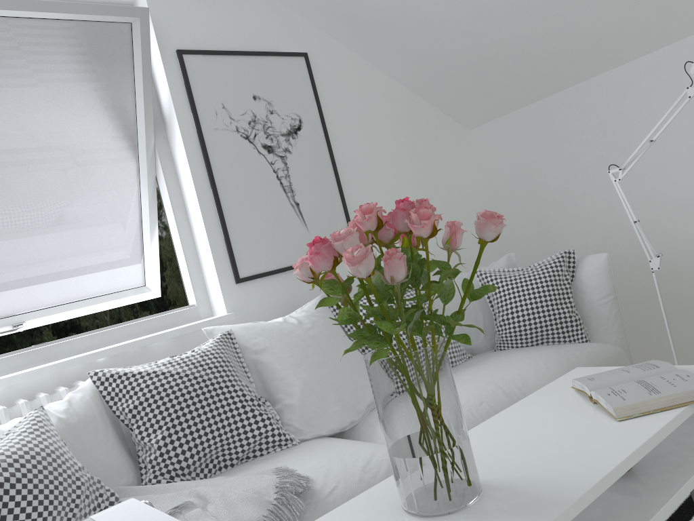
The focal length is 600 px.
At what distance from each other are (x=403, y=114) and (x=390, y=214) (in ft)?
8.14

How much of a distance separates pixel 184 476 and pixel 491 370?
3.89 ft

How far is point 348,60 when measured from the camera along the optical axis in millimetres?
3294

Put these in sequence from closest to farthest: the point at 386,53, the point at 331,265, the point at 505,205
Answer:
the point at 331,265
the point at 386,53
the point at 505,205

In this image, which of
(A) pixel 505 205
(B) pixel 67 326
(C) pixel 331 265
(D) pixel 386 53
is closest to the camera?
(C) pixel 331 265

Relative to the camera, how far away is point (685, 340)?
10.0ft

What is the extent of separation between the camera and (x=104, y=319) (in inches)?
256

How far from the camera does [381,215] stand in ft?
3.80

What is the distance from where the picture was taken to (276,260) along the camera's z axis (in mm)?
2811

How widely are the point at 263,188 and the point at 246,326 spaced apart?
0.81 m

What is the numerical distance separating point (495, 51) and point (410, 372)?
248 centimetres

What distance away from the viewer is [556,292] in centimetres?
260

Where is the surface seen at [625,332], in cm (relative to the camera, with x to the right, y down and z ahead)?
(120, 31, 259)

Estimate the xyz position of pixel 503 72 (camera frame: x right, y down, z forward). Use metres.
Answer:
(0.85, -1.02, 3.26)

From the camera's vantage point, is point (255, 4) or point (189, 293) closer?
point (189, 293)

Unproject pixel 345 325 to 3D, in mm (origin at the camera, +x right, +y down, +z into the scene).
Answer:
(-4, 271, 2493)

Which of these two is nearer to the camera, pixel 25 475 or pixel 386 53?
pixel 25 475

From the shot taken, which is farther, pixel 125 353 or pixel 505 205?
pixel 505 205

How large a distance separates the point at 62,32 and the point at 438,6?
66.2 inches

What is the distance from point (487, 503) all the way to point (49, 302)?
224 cm

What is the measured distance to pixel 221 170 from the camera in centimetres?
271

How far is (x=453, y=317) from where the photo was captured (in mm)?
1126

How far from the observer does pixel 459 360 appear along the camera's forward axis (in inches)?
102
